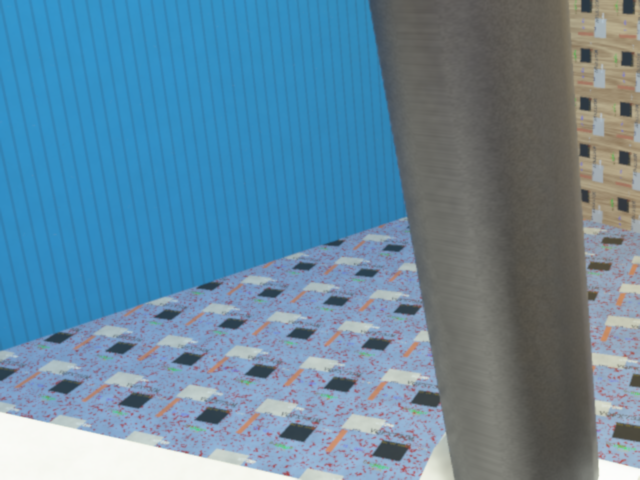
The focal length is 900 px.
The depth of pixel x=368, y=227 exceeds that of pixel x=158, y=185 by 2.0 ft.
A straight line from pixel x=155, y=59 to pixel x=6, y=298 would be 3.1 ft long.
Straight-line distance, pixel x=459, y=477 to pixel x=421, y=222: 0.4 ft.
